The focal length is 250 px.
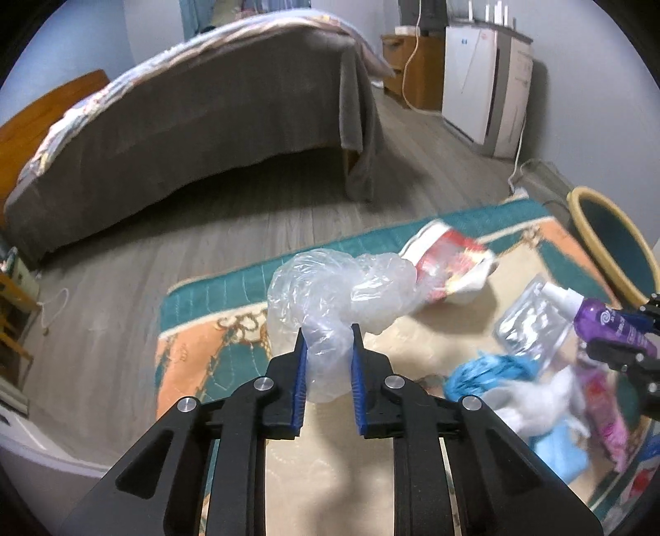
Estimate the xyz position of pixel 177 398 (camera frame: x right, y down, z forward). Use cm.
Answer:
(-12.8, 10.5, 16.4)

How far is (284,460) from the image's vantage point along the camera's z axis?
13.9 centimetres

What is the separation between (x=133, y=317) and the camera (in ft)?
1.639

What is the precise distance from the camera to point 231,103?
1.592 feet

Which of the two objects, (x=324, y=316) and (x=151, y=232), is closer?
(x=324, y=316)

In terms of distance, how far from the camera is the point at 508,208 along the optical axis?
258 millimetres

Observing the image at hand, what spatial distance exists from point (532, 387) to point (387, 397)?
11.5 centimetres

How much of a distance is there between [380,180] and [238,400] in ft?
2.512

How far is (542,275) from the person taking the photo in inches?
7.95

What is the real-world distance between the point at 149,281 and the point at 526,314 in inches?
30.56

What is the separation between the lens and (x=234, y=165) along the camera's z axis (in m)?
0.611

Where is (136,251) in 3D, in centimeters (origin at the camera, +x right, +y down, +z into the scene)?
(-63.6, -6.9, 65.2)

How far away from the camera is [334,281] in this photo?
0.119m

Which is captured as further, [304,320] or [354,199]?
[354,199]

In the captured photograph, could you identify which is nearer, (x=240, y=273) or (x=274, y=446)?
(x=274, y=446)

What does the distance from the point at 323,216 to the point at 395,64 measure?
1325mm

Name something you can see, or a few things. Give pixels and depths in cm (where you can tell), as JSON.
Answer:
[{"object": "bed", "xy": [206, 123], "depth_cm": 51.1}, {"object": "patterned rug", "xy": [198, 354], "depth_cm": 18.8}, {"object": "crumpled clear plastic bag", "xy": [338, 284]}]

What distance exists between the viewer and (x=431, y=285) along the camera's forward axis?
0.185m
